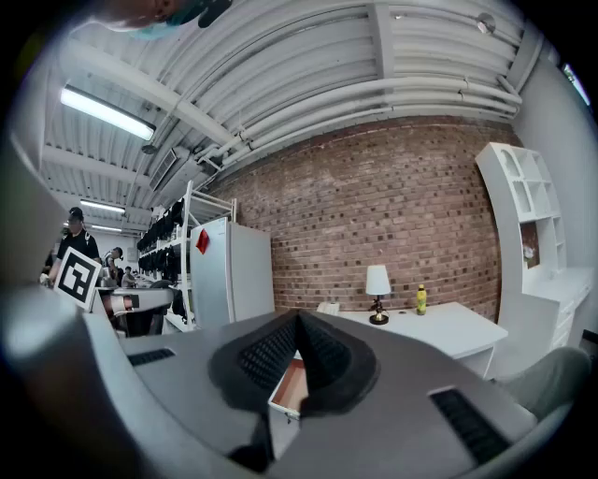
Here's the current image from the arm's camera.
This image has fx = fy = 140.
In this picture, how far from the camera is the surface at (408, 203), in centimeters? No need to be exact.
98 cm.
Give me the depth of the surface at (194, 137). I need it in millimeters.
1458 mm.
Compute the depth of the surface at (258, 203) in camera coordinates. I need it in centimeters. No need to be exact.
157 cm.
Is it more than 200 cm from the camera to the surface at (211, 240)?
No.
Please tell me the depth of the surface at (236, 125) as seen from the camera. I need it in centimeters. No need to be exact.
144 cm.
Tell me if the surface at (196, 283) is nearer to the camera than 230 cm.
Yes.
